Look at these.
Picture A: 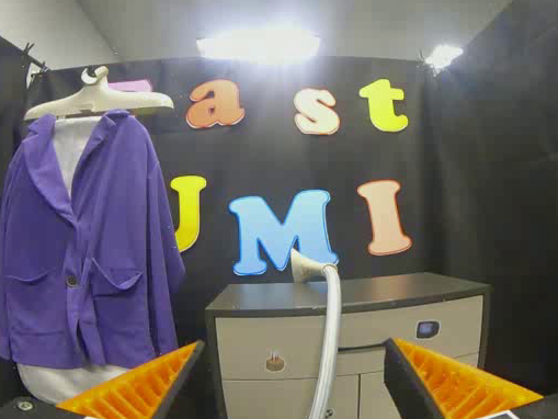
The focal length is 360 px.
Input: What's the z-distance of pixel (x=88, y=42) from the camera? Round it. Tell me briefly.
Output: The depth is 229cm.
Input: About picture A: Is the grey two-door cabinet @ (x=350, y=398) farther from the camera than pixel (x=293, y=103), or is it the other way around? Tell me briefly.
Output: Pixel (x=293, y=103) is the farther one.
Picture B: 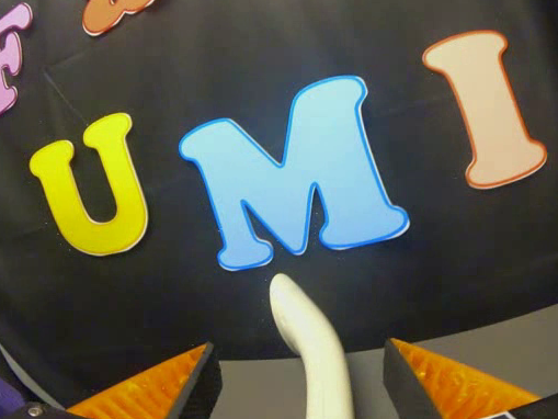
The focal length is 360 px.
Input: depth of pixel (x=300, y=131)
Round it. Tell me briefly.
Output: Depth: 57cm.
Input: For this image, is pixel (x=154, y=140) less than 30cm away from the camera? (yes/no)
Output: No.
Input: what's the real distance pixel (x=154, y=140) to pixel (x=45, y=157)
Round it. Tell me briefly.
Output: That's roughly 29cm.
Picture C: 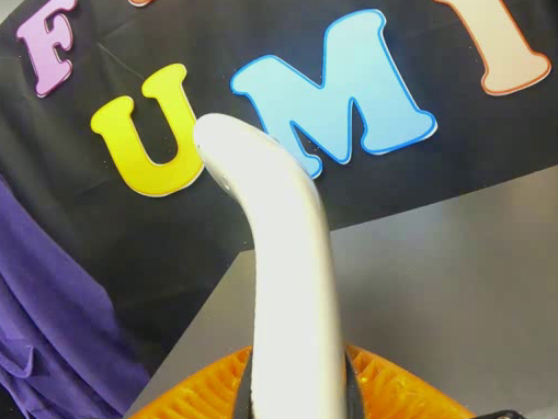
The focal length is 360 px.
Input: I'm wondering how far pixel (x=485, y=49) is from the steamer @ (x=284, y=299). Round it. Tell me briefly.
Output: ~53cm
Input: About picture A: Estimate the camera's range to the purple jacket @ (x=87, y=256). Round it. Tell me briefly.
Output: Maybe 59cm.
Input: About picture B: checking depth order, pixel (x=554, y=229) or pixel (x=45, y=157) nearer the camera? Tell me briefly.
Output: Should be pixel (x=554, y=229).
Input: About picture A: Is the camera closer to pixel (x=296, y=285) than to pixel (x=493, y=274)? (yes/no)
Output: Yes.
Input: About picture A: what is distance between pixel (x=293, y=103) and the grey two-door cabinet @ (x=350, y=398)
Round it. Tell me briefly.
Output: approx 114cm
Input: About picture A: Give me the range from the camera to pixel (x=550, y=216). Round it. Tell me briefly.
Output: 76cm from the camera.
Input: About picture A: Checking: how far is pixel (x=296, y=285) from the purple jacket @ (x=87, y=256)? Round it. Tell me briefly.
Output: Straight line: 49cm.
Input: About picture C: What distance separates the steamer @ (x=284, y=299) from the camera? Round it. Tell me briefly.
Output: It's about 12cm away.
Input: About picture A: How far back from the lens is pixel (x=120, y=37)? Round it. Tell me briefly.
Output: It's roughly 268cm from the lens.
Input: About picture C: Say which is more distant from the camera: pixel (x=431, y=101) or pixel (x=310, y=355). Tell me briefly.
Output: pixel (x=431, y=101)
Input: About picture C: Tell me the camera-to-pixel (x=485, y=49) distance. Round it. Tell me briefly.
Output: 42cm from the camera.
